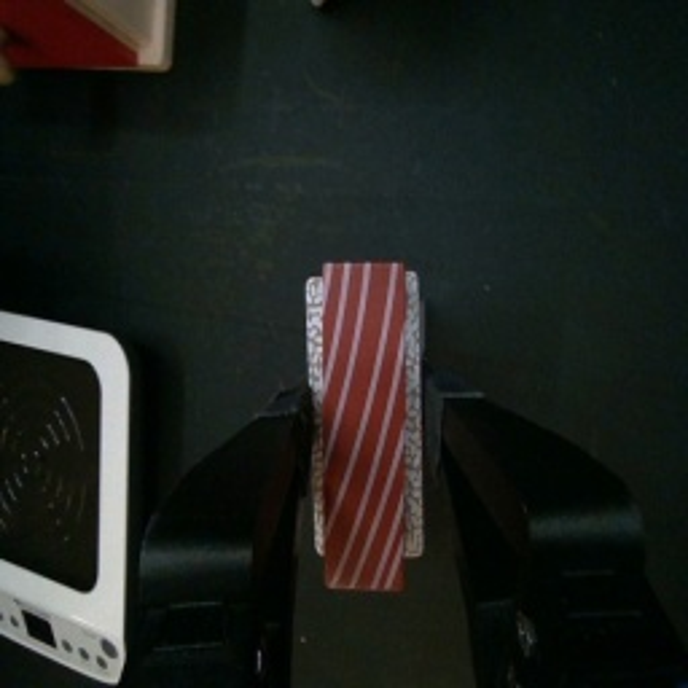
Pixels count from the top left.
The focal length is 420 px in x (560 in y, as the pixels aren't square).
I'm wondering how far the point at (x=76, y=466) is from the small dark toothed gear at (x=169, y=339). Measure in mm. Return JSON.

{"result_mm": null}

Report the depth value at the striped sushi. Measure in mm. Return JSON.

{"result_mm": 128}

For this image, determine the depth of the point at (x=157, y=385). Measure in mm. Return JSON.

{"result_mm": 269}

